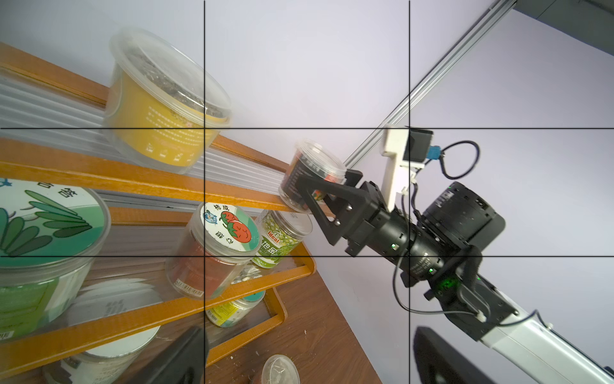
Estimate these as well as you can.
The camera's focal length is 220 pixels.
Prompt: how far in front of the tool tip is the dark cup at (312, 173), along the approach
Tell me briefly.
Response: Looks like 168 millimetres.

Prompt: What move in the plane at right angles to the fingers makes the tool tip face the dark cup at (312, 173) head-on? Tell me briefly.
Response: Roughly 6 millimetres right and 9 millimetres up.

